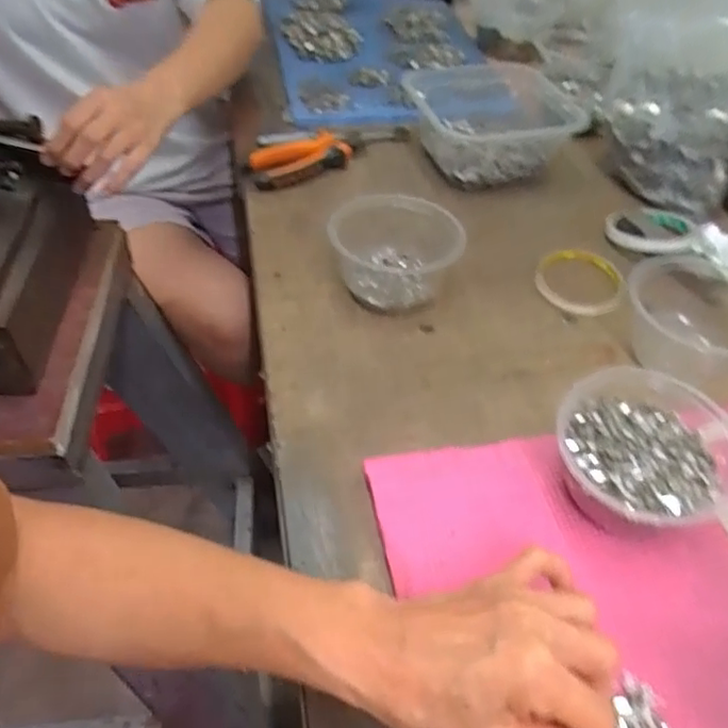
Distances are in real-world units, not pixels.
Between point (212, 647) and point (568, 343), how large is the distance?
0.37m

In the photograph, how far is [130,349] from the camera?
0.80 metres

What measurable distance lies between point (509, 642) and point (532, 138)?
0.54 meters

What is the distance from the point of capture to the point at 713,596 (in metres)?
0.39

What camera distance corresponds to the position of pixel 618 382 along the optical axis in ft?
1.42

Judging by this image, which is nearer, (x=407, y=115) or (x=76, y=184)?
(x=76, y=184)

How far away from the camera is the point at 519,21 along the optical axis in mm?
907

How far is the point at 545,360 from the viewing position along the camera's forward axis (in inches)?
21.15

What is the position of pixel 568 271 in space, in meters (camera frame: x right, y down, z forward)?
(0.205, -0.093, 0.644)

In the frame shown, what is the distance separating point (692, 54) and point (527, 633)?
2.255ft

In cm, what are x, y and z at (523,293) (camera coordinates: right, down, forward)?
(14.3, -6.4, 58.2)

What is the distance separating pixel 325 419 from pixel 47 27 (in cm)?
62.5

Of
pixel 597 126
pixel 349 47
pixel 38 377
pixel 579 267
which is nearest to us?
pixel 38 377

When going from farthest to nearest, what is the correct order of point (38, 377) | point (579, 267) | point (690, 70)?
point (690, 70) > point (579, 267) > point (38, 377)

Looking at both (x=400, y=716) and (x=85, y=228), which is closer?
(x=400, y=716)

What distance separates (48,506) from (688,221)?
0.62 meters

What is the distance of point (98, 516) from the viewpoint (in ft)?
1.21

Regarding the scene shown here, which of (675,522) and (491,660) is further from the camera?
(675,522)

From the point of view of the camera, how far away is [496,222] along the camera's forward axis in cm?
72.7

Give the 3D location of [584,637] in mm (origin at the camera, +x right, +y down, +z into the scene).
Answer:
(105, 129, 315)

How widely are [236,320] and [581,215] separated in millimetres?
435

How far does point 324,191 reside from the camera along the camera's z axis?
0.72 metres

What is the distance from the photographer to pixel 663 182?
671 mm
